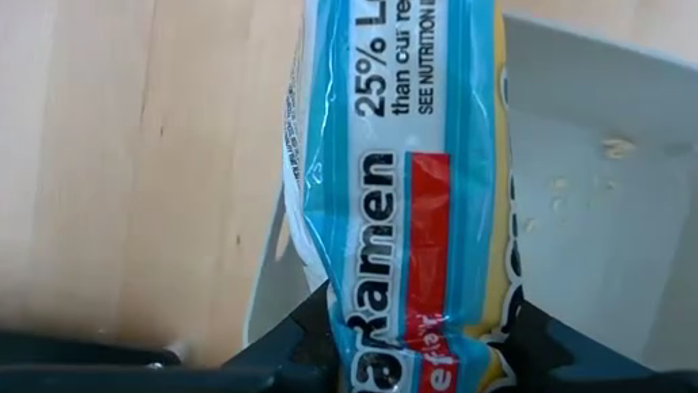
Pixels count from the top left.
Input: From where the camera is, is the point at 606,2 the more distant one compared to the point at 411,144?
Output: Yes.
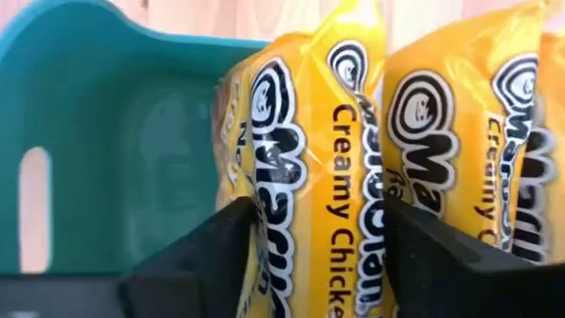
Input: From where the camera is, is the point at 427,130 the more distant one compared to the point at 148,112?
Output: No.
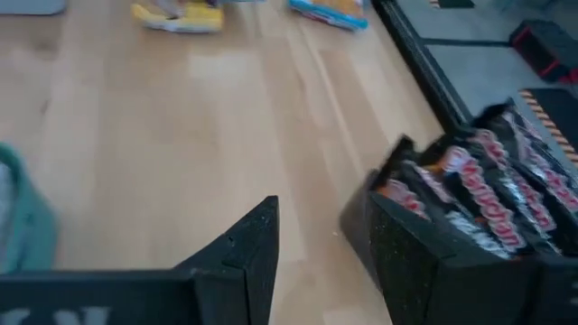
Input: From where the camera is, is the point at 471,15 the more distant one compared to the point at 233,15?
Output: Yes.
